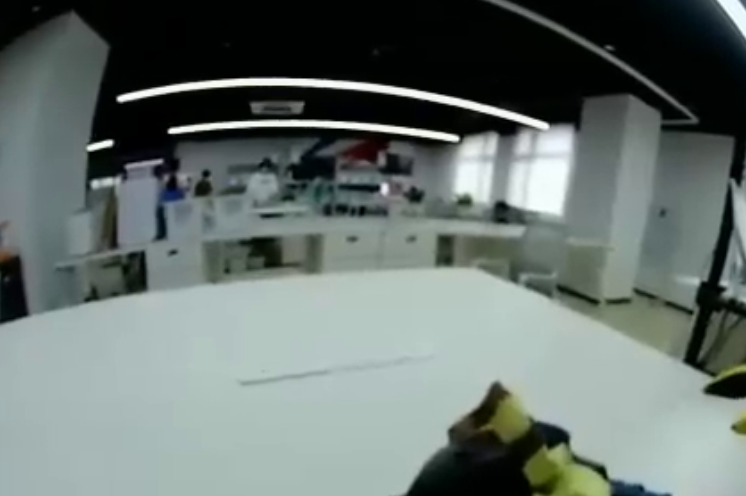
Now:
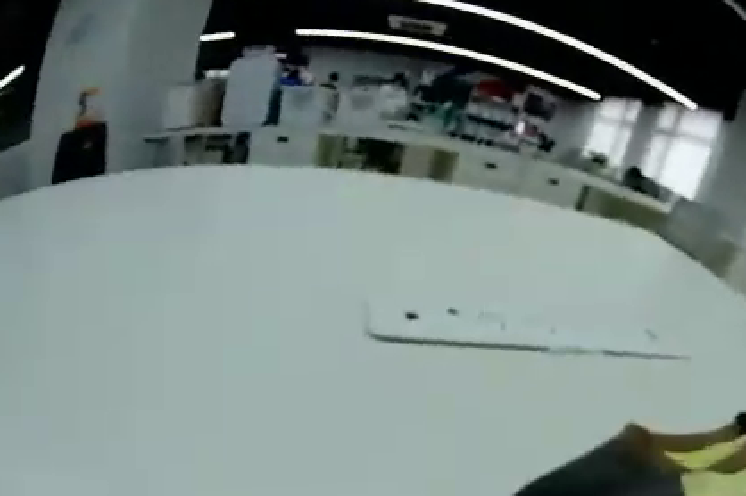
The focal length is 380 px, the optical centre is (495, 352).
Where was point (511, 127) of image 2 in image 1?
[378, 188]
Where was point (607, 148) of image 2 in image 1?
[473, 187]
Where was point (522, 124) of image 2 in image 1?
[386, 184]
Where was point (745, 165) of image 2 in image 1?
[597, 169]
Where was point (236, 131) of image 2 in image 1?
[131, 250]
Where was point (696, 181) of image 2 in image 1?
[561, 195]
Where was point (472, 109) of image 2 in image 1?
[341, 178]
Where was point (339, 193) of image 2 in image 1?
[223, 305]
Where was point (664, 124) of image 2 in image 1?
[522, 149]
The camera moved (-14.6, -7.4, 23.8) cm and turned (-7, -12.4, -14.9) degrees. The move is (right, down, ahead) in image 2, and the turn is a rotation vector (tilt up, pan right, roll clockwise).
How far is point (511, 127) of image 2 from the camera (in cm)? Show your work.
Same point in image 1: (378, 188)
Lens distortion: too large to triangulate
Estimated depth ≈ 493.6 cm
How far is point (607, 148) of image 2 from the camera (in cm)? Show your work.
Same point in image 1: (473, 187)
Lens distortion: too large to triangulate
Estimated depth ≈ 549.9 cm
